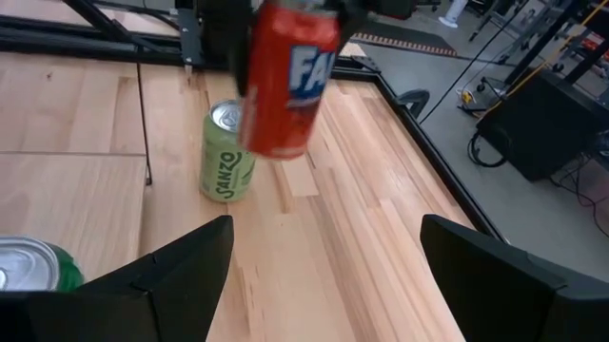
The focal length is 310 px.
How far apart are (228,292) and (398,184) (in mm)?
328

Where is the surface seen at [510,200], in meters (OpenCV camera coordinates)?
(1.373, 0.180, 2.018)

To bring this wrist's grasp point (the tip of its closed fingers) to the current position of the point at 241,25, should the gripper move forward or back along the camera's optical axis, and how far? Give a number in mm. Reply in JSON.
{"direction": "forward", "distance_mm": 102}

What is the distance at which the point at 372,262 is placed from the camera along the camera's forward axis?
406 millimetres

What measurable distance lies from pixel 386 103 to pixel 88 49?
578 mm

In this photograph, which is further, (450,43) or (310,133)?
(450,43)

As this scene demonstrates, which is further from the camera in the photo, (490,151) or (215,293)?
(490,151)

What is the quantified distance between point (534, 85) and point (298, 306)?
8.042 ft

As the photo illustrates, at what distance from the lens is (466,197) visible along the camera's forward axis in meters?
0.532

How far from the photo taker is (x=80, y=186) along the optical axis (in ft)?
1.025

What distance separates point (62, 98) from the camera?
17.30 inches

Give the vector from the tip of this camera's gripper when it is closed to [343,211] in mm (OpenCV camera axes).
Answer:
(50, 36, 341)

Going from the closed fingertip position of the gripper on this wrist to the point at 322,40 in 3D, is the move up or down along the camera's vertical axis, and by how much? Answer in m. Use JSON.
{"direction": "up", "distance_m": 0.113}

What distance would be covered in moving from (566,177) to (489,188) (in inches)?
34.24

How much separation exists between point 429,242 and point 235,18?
0.187 metres

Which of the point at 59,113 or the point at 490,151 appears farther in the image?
the point at 490,151

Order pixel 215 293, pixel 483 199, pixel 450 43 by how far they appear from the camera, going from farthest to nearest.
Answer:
pixel 450 43, pixel 483 199, pixel 215 293

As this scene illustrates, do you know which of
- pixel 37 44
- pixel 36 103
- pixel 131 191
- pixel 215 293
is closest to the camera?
pixel 215 293

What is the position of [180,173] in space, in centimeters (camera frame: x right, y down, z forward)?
(-16.3, 0.0, 41.2)

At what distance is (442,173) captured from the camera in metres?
0.570

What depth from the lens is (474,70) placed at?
11.357ft

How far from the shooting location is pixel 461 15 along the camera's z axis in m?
4.661

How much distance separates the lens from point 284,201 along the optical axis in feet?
1.412

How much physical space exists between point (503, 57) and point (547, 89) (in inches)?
74.20

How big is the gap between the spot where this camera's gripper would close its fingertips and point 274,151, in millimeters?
168

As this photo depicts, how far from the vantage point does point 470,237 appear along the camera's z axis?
0.276ft

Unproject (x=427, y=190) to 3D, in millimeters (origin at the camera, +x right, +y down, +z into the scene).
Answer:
(219, 29, 537)
